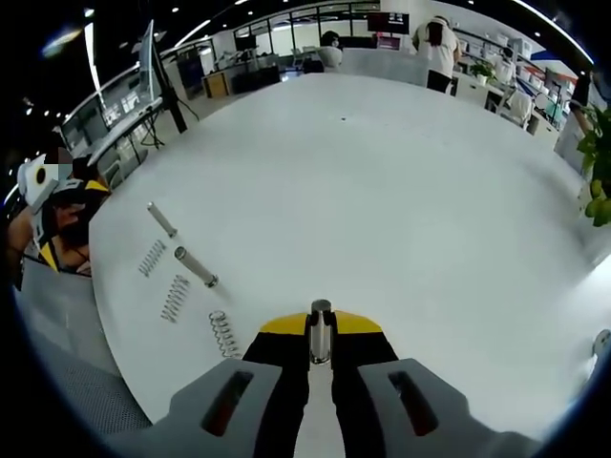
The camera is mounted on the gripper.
Check which of the spot at (222, 93) and the spot at (455, 188) is farther from the camera.
A. the spot at (455, 188)
B. the spot at (222, 93)
B
Check which of the spot at (271, 139) and the spot at (277, 53) is farther from the camera.
A. the spot at (277, 53)
B. the spot at (271, 139)
A
Check which of the spot at (290, 132) and the spot at (323, 202) is farther from the camera.
A. the spot at (290, 132)
B. the spot at (323, 202)
A
Could you tell me how far apart the spot at (271, 139) and the spot at (367, 58) really are?
A. 32.8 inches
B. 15.9 inches
A
